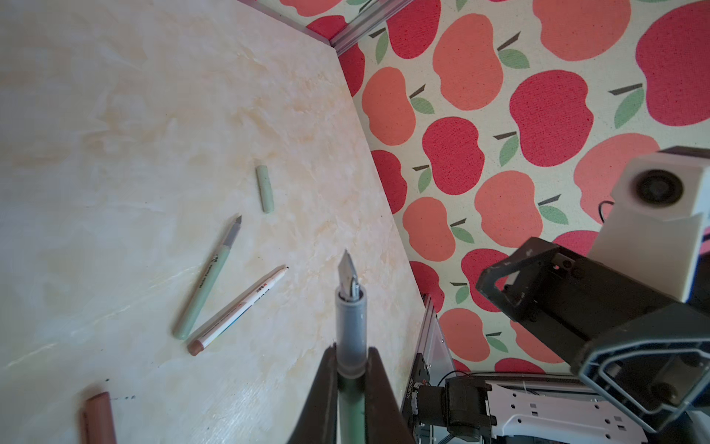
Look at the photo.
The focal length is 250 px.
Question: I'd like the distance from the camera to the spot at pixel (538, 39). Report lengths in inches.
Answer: 20.1 inches

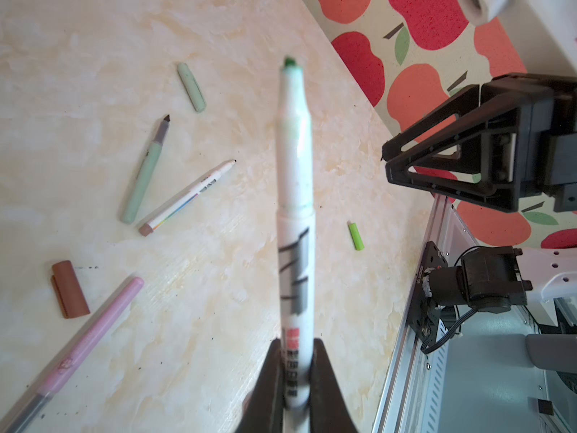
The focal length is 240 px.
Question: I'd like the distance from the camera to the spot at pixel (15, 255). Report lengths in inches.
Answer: 7.2 inches

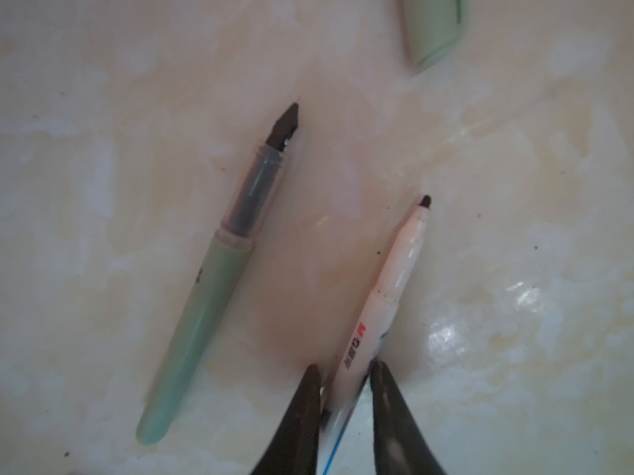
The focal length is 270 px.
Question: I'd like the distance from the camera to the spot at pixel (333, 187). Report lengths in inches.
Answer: 3.3 inches

